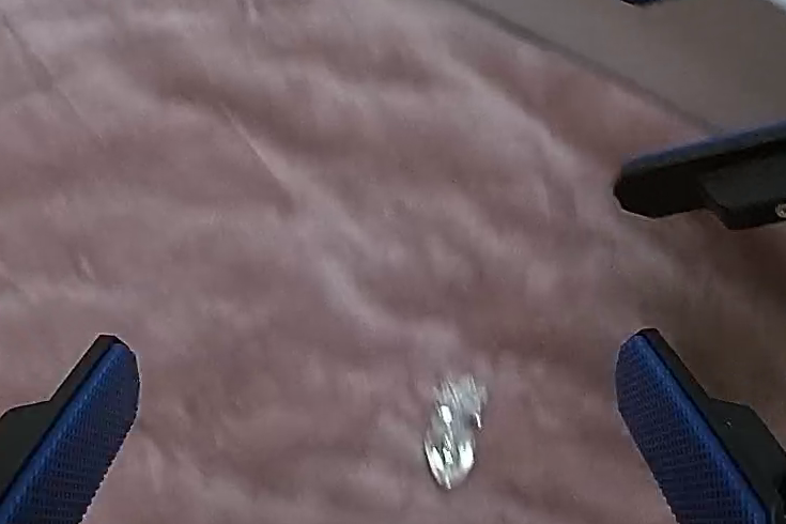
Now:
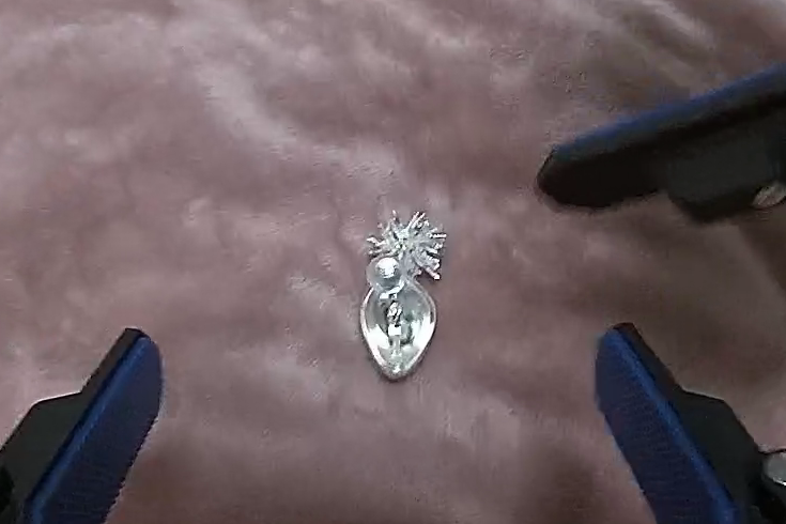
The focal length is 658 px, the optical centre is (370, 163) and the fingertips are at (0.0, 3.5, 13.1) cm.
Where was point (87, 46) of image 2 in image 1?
[227, 233]
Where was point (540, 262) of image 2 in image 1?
[551, 414]
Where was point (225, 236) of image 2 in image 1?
[333, 386]
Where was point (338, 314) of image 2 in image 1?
[410, 443]
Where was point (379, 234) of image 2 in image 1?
[440, 389]
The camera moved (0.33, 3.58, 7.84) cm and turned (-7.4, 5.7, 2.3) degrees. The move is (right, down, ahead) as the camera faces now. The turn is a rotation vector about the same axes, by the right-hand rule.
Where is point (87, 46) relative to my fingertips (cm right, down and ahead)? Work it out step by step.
Match in image 1: (227, 233)
Lens distortion: too large to triangulate
Estimated depth ≈ 19.9 cm
Right of the camera ≈ -9.3 cm
Down from the camera ≈ -3.9 cm
Offset = (right, down, depth) − fingertips = (-9.3, -3.9, 19.9) − (0.0, 3.5, 13.1) = (-9.3, -7.4, 6.8) cm
Between the fingers? no
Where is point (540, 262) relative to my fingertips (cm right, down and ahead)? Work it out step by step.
Match in image 1: (551, 414)
Lens distortion: too large to triangulate
Estimated depth ≈ 16.7 cm
Right of the camera ≈ 4.5 cm
Down from the camera ≈ 2.6 cm
Offset = (right, down, depth) − fingertips = (4.5, 2.6, 16.7) − (0.0, 3.5, 13.1) = (4.5, -0.9, 3.6) cm
Between the fingers? no
